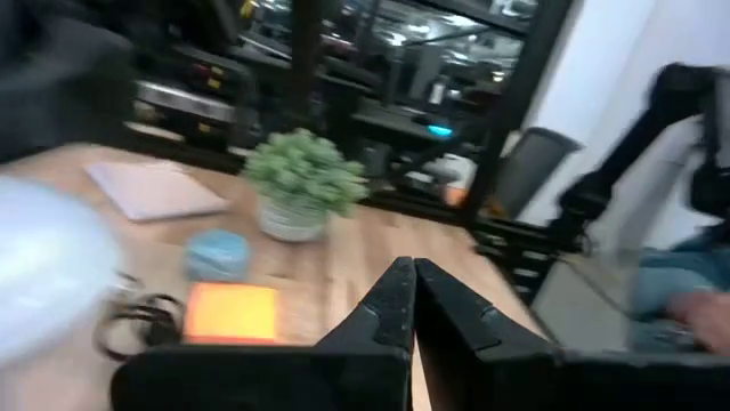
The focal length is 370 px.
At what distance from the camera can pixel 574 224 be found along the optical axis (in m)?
0.741

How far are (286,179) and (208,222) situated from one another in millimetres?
141

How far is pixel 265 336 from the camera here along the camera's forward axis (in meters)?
0.318

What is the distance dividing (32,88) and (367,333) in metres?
0.174

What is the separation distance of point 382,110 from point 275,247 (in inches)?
33.69

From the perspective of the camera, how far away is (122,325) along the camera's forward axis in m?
0.301

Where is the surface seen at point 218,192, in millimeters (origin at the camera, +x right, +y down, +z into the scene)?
(-238, -27, 585)

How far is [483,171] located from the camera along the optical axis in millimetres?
712

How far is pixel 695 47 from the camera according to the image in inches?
86.58

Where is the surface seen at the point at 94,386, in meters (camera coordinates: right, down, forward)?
(-0.186, 0.120, 0.247)

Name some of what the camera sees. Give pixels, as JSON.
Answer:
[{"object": "bulb", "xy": [46, 274]}]

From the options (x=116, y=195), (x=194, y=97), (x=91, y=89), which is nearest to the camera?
(x=91, y=89)

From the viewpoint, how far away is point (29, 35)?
0.171 metres

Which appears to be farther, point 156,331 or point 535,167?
point 535,167

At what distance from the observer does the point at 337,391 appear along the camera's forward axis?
0.114 feet

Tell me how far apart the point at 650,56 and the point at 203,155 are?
2.855 meters

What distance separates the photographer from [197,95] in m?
0.207

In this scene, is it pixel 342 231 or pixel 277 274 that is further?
pixel 342 231
